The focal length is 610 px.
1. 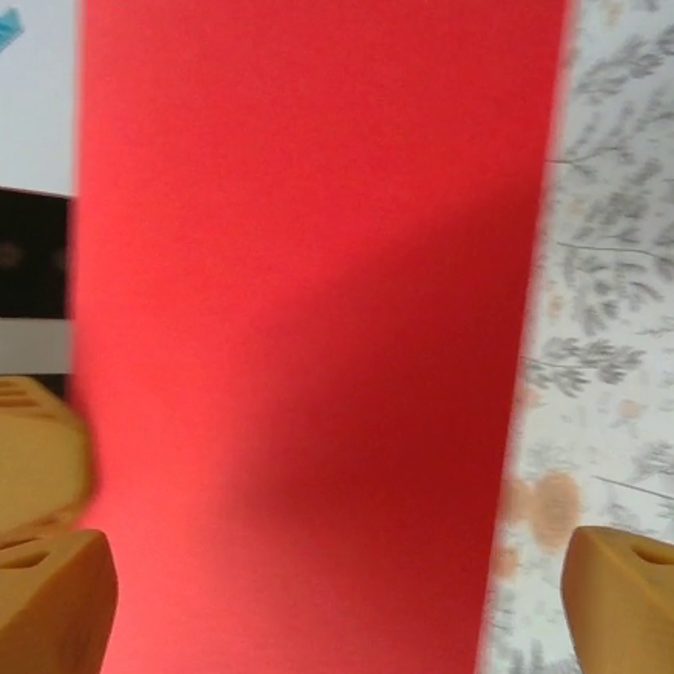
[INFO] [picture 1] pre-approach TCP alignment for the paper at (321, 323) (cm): 0.3 to the left and 2.9 up
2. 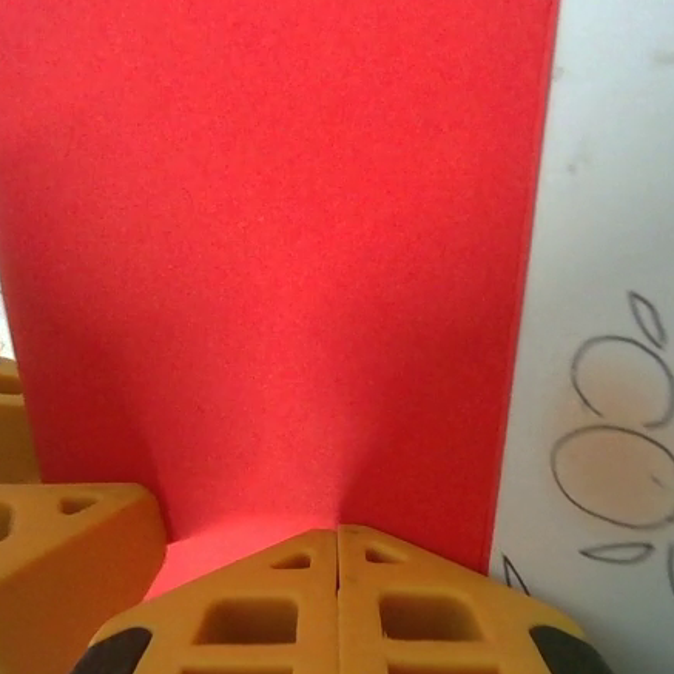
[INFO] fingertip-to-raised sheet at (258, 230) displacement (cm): 1.1 to the left, 4.9 up and 1.1 forward
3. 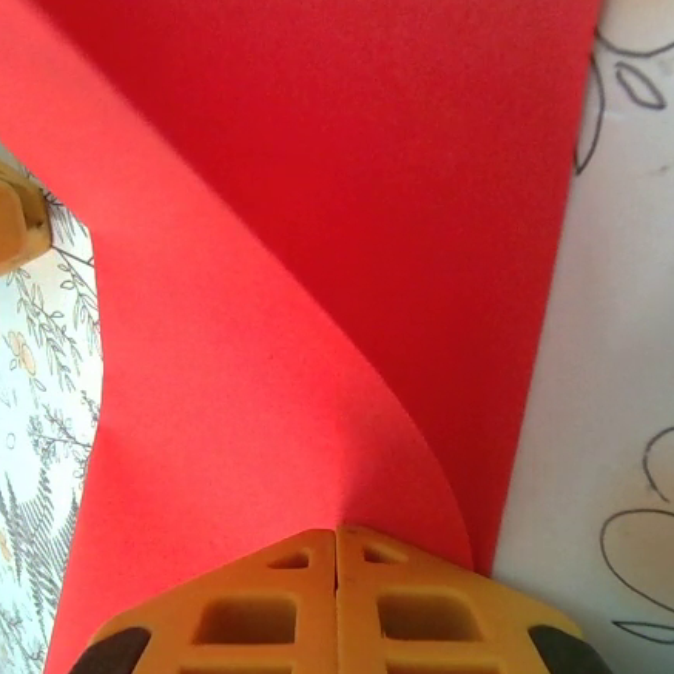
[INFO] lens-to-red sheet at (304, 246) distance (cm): 7.3
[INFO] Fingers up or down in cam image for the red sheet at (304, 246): up
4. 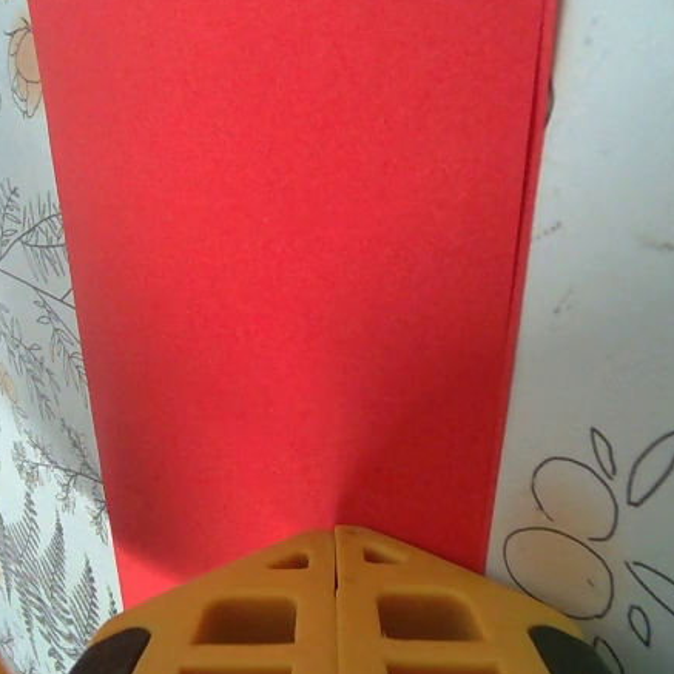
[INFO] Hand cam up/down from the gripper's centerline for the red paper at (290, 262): up
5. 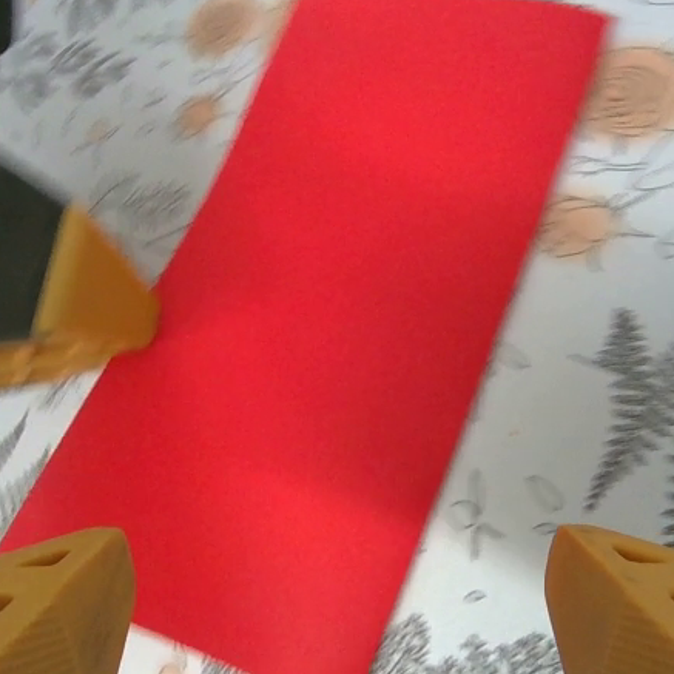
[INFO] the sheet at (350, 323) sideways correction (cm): 0.4 to the right
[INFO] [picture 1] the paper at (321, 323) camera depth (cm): 10.3
